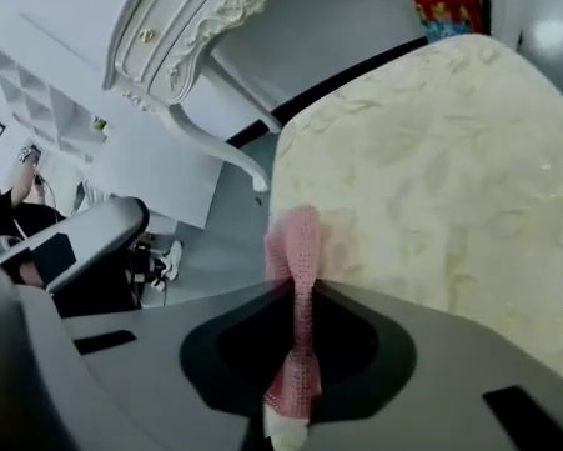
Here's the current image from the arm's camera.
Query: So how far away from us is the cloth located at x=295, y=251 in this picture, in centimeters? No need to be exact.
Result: 11 cm
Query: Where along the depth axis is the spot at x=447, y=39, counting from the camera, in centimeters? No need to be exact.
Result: 8 cm
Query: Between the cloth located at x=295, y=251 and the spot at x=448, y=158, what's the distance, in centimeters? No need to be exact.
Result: 10 cm
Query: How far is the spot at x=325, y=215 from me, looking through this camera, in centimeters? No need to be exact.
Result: 12 cm
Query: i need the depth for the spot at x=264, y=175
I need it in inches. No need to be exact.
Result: 32 in
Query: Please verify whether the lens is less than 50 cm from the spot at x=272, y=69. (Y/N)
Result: N
